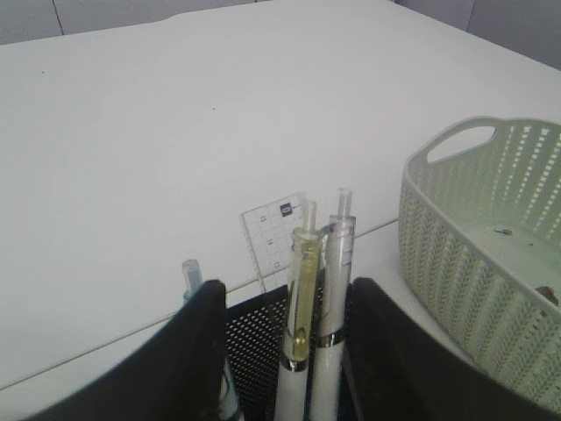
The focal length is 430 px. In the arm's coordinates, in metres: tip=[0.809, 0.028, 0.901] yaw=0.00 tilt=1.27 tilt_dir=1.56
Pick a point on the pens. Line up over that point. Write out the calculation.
Pens: pixel (303, 285)
Spot straight below the gripper: below the picture
Gap right in the picture ≈ 0.007 m
Gap up in the picture ≈ 0.029 m
Picture right, in the arm's axes = (cos(yaw), sin(yaw)) = (cos(0.00), sin(0.00)) = (1.000, 0.000)
Picture up, in the arm's axes = (-sin(yaw), cos(yaw)) = (0.000, 1.000)
Move = gap right * picture right + gap up * picture up = 0.007 * (1.000, 0.000) + 0.029 * (0.000, 1.000) = (0.007, 0.029) m
New position = tip + move = (0.809, 0.028) + (0.007, 0.029) = (0.816, 0.057) m
Length of the move = sqrt(0.007^2 + 0.029^2) = 0.030 m
Lined up before moving (within 0.02 m)? 0.030 >= 0.02, so no
